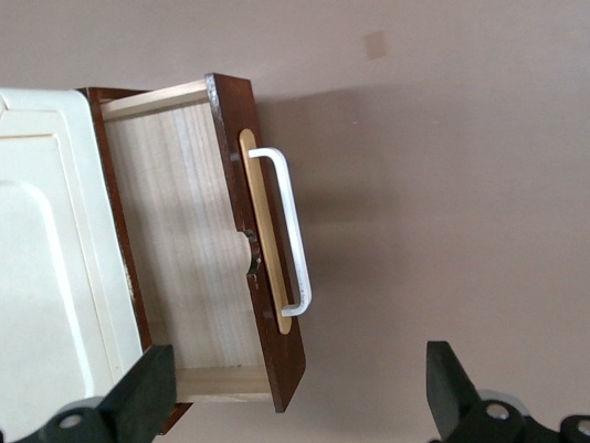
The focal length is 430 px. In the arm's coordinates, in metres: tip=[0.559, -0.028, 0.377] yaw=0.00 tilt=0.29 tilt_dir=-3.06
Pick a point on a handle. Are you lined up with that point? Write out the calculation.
Handle: at (295, 229)
Where the gripper would land: (407, 177)
Offset right in the picture ~ -0.087 m
Offset up in the picture ~ -0.029 m
Picture right, in the arm's axes = (cos(yaw), sin(yaw)) = (cos(0.00), sin(0.00)) = (1.000, 0.000)
Picture up, in the arm's axes = (-sin(yaw), cos(yaw)) = (0.000, 1.000)
Move = offset right * picture right + offset up * picture up = -0.087 * (1.000, 0.000) + (-0.029) * (0.000, 1.000) = (-0.087, -0.029) m
Goal = tip + move = (0.559, -0.028) + (-0.087, -0.029) = (0.472, -0.057) m
Length of the move = sqrt((-0.087)**2 + (-0.029)**2) = 0.092 m
Lined up (within 0.02 m)? 0.092 >= 0.02, so no
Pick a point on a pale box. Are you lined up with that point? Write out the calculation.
Pale box: at (181, 229)
Where the gripper would land: (407, 177)
Offset right in the picture ~ -0.215 m
Offset up in the picture ~ -0.038 m
Picture right, in the arm's axes = (cos(yaw), sin(yaw)) = (cos(0.00), sin(0.00)) = (1.000, 0.000)
Picture up, in the arm's axes = (-sin(yaw), cos(yaw)) = (0.000, 1.000)
Move = offset right * picture right + offset up * picture up = -0.215 * (1.000, 0.000) + (-0.038) * (0.000, 1.000) = (-0.215, -0.038) m
Goal = tip + move = (0.559, -0.028) + (-0.215, -0.038) = (0.344, -0.066) m
Length of the move = sqrt((-0.215)**2 + (-0.038)**2) = 0.218 m
Lined up (within 0.02 m)? 0.218 >= 0.02, so no
